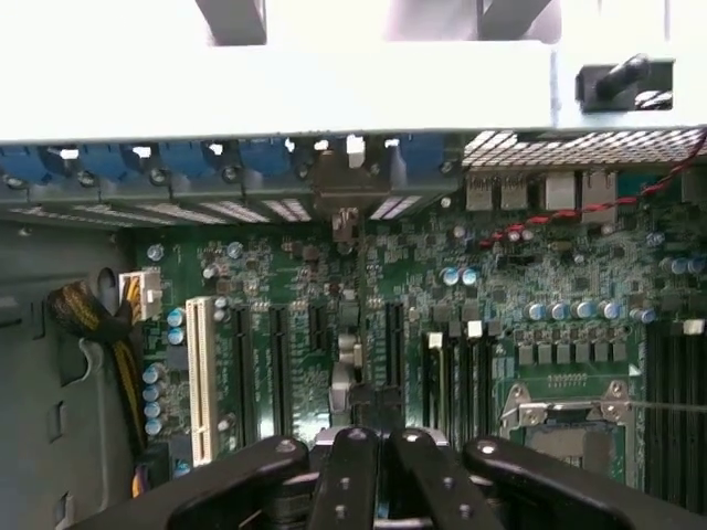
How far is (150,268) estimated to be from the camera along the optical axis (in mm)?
230

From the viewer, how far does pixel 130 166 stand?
11.4cm

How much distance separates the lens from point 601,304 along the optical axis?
23.5cm

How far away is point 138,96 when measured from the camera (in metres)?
0.081

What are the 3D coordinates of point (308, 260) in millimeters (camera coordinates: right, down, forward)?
(-23, -6, 231)

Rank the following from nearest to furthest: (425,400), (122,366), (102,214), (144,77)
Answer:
(144,77)
(102,214)
(122,366)
(425,400)

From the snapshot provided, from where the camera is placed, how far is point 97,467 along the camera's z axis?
0.660 feet

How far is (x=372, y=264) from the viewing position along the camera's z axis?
0.234 m

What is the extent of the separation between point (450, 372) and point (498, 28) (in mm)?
195

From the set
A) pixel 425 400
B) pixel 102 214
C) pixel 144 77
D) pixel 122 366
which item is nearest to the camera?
pixel 144 77

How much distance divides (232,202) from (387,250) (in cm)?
11.2

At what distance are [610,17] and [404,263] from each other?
0.631 ft

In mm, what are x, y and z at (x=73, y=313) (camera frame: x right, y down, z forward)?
(-106, 16, 164)

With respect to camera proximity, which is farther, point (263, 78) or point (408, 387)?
point (408, 387)

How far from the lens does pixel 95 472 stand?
199 millimetres

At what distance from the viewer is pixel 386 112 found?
0.271 feet

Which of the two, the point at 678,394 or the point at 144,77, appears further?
the point at 678,394

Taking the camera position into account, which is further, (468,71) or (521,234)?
(521,234)

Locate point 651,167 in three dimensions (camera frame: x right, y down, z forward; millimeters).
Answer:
(144, -50, 208)

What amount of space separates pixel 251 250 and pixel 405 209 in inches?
3.62

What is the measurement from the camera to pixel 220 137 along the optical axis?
3.25 inches

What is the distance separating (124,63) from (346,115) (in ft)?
0.140
